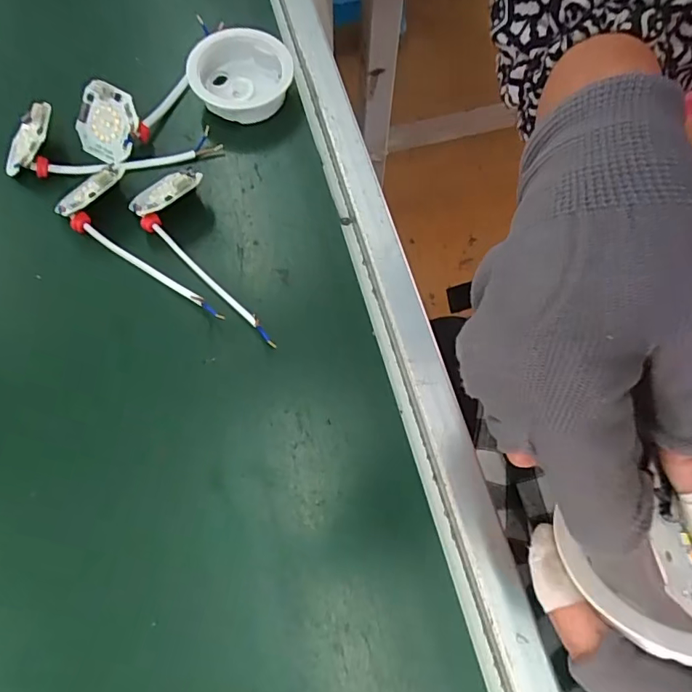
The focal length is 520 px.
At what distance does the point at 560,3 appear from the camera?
7.61 inches

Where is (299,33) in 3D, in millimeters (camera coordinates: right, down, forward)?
(-35, -237, 399)

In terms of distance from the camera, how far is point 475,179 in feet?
4.176

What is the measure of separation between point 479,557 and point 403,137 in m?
1.097

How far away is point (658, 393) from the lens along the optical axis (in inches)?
5.53

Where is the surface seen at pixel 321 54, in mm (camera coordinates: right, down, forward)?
(-18, -215, 387)

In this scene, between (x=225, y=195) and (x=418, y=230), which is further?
(x=418, y=230)

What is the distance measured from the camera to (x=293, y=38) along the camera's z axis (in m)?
0.402

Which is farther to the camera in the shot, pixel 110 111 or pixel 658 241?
pixel 110 111

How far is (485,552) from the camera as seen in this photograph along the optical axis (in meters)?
0.263

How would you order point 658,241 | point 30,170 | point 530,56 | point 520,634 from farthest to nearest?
point 30,170
point 520,634
point 530,56
point 658,241

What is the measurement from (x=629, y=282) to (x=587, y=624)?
0.108 meters

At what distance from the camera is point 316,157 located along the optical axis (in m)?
0.371

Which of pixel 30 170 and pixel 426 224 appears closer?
pixel 30 170

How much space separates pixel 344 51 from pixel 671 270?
2.065ft

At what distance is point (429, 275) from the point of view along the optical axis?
1.197 metres

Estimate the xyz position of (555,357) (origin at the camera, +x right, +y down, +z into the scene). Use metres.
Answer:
(0.052, 0.003, 0.130)

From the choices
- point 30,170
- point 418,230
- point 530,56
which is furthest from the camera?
point 418,230

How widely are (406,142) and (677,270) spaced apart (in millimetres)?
1161

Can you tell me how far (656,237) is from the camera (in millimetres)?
133

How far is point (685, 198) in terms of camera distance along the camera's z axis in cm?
13.5

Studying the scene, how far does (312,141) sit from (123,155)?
13.1cm

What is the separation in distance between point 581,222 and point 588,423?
0.175 feet
